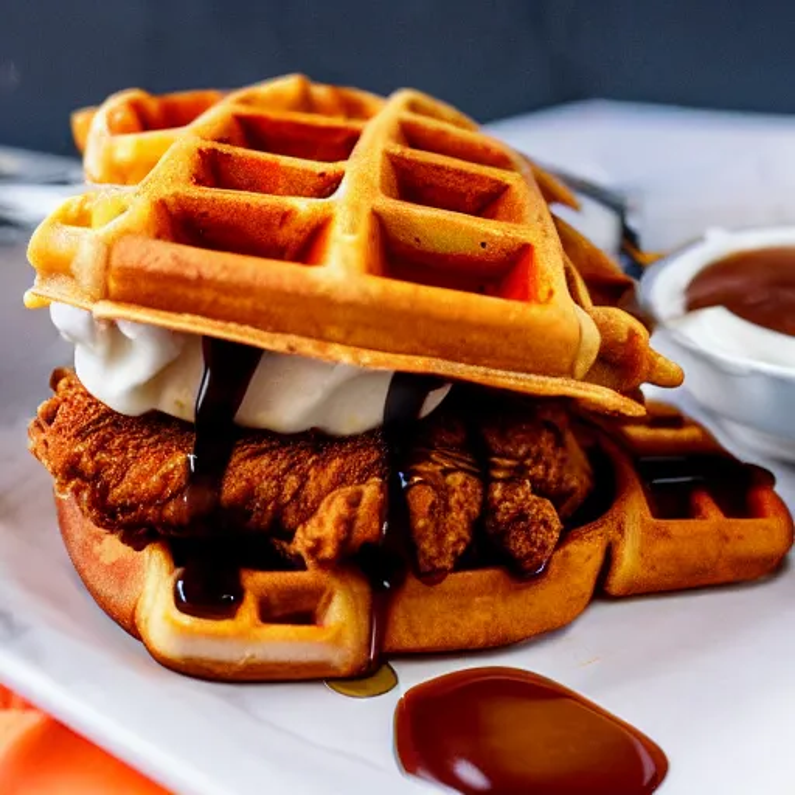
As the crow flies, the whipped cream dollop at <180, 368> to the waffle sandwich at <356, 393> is 0.035 m.
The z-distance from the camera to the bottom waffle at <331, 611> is 0.288 m.
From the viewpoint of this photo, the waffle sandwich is 0.290 m away.
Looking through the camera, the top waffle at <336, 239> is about 0.280 m away.
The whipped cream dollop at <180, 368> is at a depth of 0.288 m.
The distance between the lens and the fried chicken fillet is 0.285 m.
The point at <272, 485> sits 0.285 m from the camera.
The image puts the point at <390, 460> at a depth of 0.289 m.
